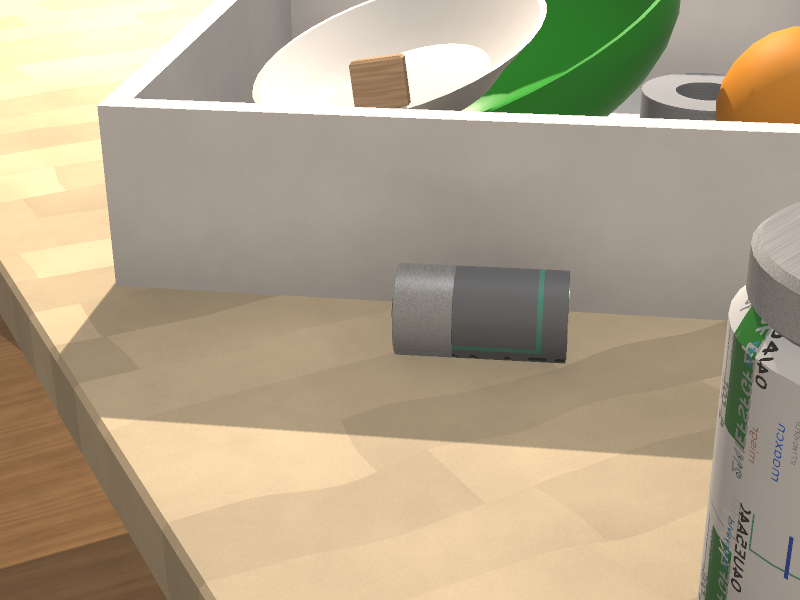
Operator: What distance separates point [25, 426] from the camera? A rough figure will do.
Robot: 174 cm
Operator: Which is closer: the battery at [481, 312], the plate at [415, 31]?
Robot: The battery
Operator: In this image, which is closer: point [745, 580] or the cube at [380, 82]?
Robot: Point [745, 580]
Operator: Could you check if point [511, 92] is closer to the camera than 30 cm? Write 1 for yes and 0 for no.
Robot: 0
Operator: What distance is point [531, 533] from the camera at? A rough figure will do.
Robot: 40 cm
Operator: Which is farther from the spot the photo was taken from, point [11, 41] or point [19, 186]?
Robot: Point [11, 41]
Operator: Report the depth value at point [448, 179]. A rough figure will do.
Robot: 51 cm
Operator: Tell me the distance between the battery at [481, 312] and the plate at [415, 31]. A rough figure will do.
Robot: 25 cm
